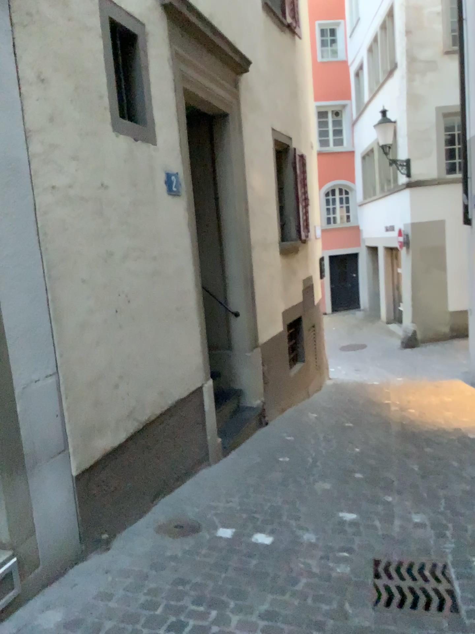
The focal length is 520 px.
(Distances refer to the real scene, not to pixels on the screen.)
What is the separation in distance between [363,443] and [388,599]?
2.48 meters

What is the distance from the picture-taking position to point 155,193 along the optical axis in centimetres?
356

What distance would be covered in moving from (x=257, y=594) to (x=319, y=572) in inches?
14.6

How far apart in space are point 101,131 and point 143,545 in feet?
7.67

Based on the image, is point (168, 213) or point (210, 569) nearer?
point (210, 569)

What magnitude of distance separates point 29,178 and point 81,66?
2.85 ft

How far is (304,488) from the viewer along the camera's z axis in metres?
3.75

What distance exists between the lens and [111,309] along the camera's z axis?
3.00 m

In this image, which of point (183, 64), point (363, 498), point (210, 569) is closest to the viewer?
point (210, 569)

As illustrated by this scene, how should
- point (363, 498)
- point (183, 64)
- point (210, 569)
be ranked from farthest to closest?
point (183, 64) → point (363, 498) → point (210, 569)

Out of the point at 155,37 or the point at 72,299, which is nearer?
the point at 72,299

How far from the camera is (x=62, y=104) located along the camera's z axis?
2.68 metres

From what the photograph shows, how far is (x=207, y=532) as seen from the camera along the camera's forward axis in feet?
10.00

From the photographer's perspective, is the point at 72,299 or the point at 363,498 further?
the point at 363,498

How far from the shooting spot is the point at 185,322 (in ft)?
12.7

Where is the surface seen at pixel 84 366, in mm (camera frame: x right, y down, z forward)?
(-799, 296, 2748)

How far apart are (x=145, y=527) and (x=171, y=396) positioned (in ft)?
2.87

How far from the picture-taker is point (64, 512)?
2.56 meters

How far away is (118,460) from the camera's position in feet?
9.98

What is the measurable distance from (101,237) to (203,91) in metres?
2.20

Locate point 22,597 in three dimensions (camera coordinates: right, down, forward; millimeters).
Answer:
(-944, 1262, 2309)

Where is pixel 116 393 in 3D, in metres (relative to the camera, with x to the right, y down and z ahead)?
(-0.69, 0.48, 3.02)

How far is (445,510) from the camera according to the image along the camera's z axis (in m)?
3.34
